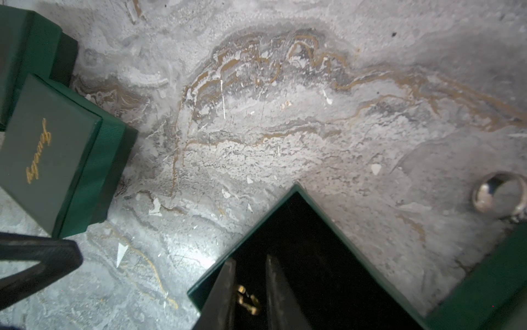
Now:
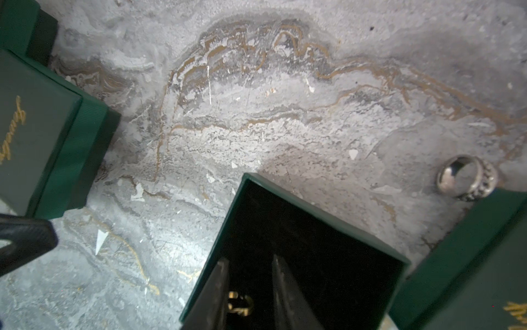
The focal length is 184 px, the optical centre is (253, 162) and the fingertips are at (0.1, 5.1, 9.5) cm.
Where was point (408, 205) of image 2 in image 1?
[439, 224]
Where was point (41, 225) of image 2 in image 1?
[67, 245]
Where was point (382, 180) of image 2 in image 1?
[409, 197]
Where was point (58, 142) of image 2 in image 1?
[81, 161]
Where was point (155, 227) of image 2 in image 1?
[173, 241]
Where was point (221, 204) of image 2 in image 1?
[237, 219]
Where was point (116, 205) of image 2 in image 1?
[135, 219]
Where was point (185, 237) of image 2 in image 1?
[202, 252]
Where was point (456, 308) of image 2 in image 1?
out of view
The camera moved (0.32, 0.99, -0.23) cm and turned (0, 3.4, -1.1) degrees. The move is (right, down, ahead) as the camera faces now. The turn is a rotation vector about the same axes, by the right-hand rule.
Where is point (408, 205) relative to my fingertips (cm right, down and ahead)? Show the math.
In image 1: (439, 224)
Lens distortion: small
Without the rotation = (439, 224) rotated by (0, -3.4, 1.1) degrees = (417, 224)
Disparity in y = 224 - 205 = 19 px
Pixels from centre = 224 - 162 = 62 px
Depth = (focal length * move down - pixels from centre * move ahead) / disparity = (184 * 0.99 - 62 * (-0.23)) / 19 = (182.16 - (-14.26)) / 19 = 196.42 / 19 = 10.3 cm
Right of the camera ≈ 8.8 cm
Down from the camera ≈ 2.2 cm
From the fingertips = (right, down, depth) - fingertips = (8.8, 2.2, 10.3) - (0.1, 5.1, 9.5) = (8.7, -2.9, 0.8) cm
Between the fingers? no
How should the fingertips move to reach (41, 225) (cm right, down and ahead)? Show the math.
In image 1: (67, 245)
Lens distortion: small
Without the rotation = (67, 245) rotated by (0, -3.4, 1.1) degrees = (42, 247)
Disparity in y = 247 - 225 = 22 px
Pixels from centre = 247 - 162 = 85 px
Depth = (focal length * move down - pixels from centre * move ahead) / disparity = (184 * 0.99 - 85 * (-0.23)) / 22 = (182.16 - (-19.55)) / 22 = 201.71 / 22 = 9.2 cm
Right of the camera ≈ -10.5 cm
Down from the camera ≈ 2.9 cm
From the fingertips = (right, down, depth) - fingertips = (-10.5, 2.9, 9.2) - (0.1, 5.1, 9.5) = (-10.6, -2.2, -0.3) cm
Between the fingers? no
